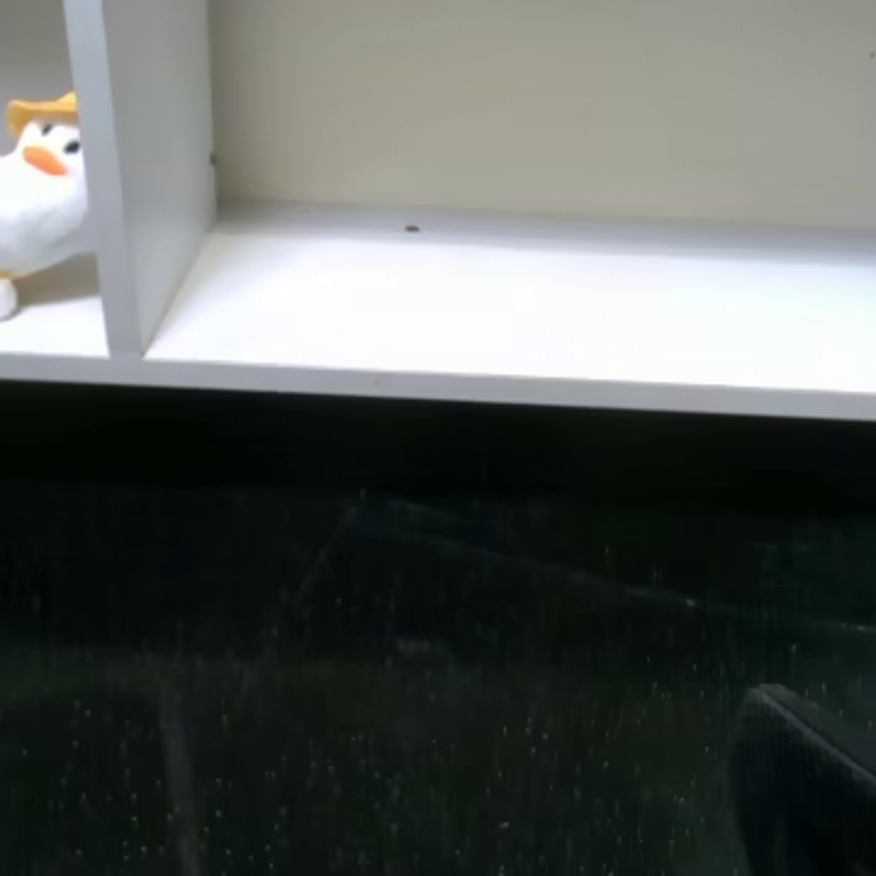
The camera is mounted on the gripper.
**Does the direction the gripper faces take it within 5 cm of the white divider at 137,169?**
No.

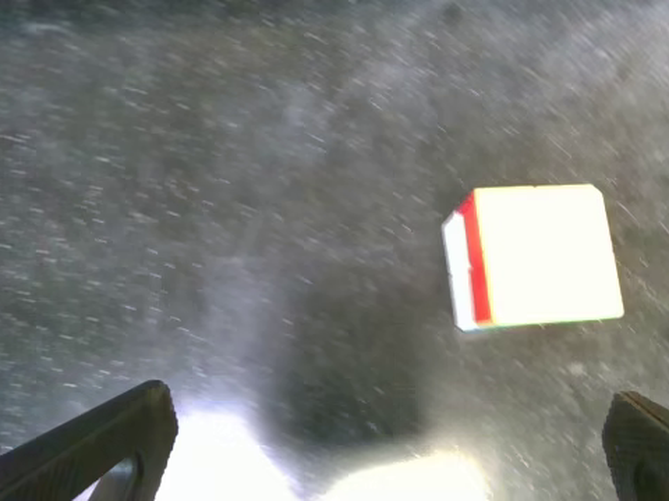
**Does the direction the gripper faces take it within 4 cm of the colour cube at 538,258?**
No.

